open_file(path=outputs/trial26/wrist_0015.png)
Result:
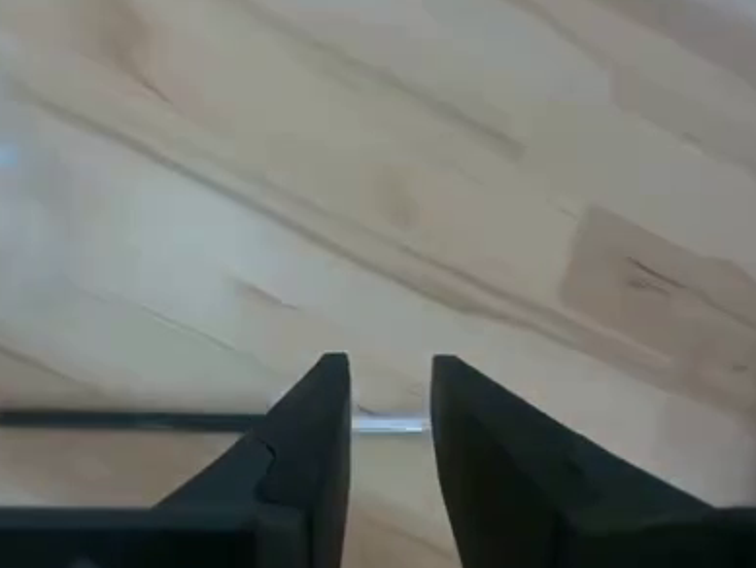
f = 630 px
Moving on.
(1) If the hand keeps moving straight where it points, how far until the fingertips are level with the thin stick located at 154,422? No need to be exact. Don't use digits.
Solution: Seven centimetres
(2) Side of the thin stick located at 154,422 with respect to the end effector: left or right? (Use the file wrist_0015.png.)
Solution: Left
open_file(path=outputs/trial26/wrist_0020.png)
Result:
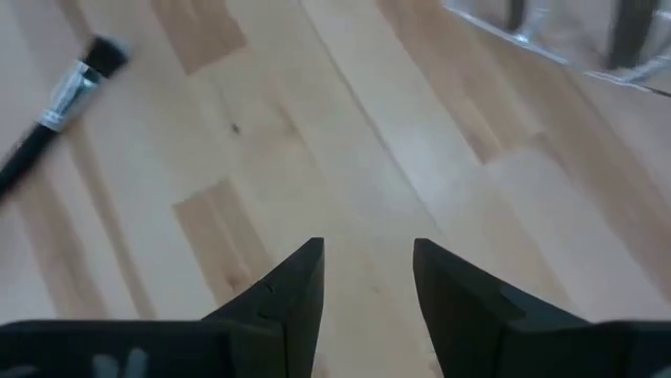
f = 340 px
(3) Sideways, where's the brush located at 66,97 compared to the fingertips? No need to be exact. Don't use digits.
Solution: Nineteen centimetres left
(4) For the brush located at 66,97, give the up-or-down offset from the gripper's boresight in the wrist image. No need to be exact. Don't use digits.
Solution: Four centimetres up
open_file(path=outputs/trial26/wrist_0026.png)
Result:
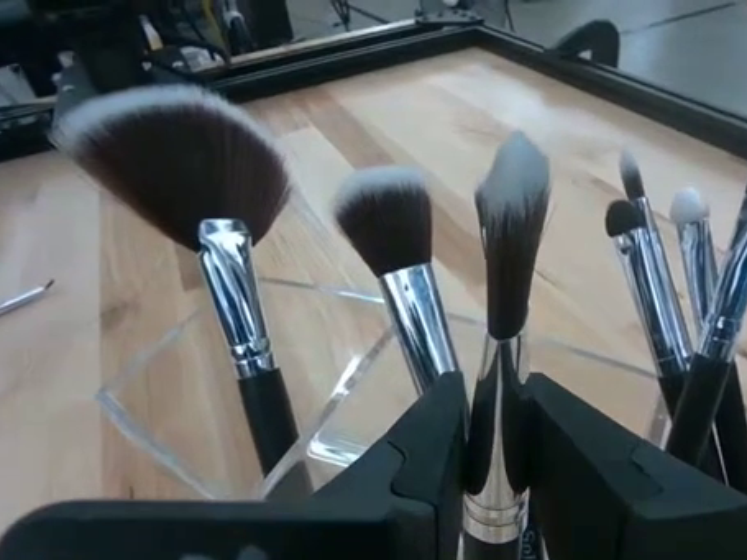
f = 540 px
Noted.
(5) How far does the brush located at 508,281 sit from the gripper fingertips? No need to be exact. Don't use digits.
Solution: Three centimetres
